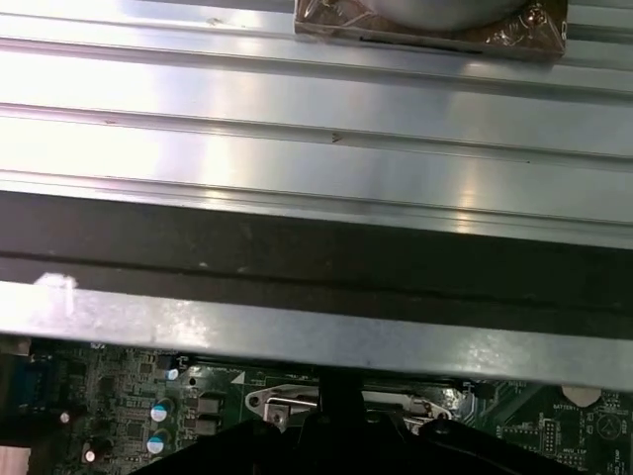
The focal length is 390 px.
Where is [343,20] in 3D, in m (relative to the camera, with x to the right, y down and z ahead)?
(0.017, -0.128, 0.226)

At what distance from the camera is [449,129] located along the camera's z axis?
231 millimetres

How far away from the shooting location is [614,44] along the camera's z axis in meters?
0.235

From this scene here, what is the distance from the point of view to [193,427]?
0.193 meters

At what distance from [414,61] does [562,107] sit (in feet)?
0.301

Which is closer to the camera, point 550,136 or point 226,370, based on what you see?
point 226,370

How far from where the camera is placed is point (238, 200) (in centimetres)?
22.7

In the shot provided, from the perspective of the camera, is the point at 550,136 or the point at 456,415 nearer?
the point at 456,415

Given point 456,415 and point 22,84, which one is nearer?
point 456,415

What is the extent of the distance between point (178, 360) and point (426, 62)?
216 millimetres

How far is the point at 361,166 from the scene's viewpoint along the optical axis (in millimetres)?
229

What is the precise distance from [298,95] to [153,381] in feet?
0.576

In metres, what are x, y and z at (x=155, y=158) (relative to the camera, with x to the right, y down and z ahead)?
(-0.092, -0.048, 0.227)

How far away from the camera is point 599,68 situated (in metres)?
0.233

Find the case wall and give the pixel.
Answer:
(298, 252)

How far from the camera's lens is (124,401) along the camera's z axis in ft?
0.637

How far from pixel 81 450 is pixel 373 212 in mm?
195

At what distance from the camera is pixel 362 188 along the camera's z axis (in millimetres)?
227
